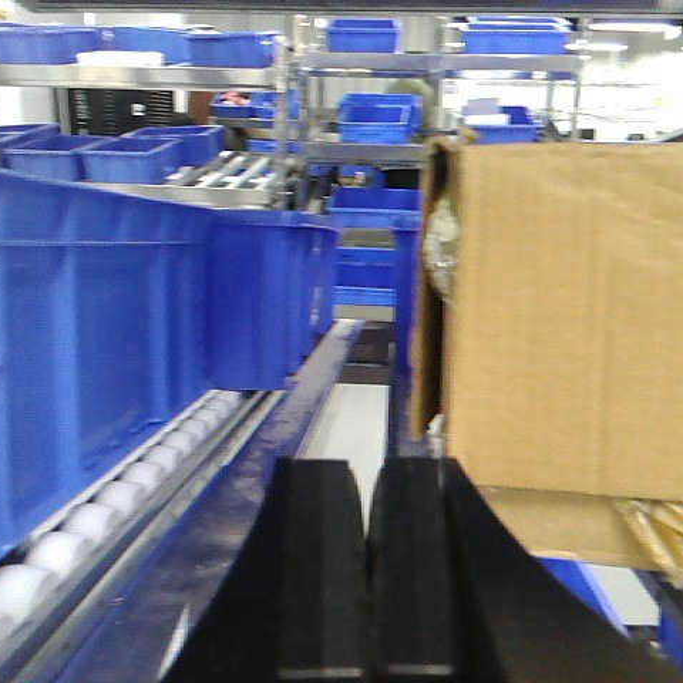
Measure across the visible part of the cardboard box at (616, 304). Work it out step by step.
True span ≈ 18.3 cm
Opposite edges: (616, 145), (616, 562)
Apparent span = 562 - 145 = 417 px
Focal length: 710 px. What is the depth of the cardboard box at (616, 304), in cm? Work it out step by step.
Depth = focal length × true span / apparent span = 710 × 18.3 / 417 = 31.2 cm
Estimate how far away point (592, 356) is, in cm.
30.6
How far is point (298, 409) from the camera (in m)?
0.494
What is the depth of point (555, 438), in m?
0.310
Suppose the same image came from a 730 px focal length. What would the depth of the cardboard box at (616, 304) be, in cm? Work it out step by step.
Depth = focal length × true span / apparent span = 730 × 18.3 / 417 = 32.0 cm
